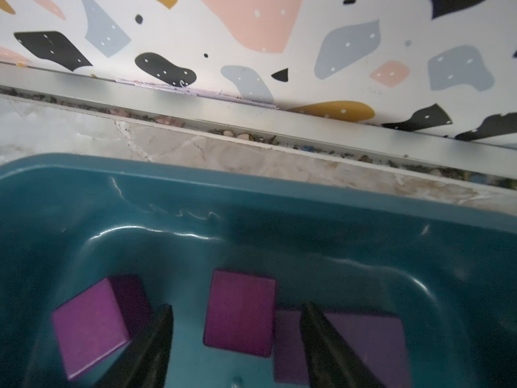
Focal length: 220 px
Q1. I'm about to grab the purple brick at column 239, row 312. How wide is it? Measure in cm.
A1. 3.0 cm.

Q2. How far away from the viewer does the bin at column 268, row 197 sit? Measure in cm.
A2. 7.9 cm.

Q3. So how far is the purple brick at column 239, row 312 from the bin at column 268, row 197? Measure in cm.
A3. 5.3 cm.

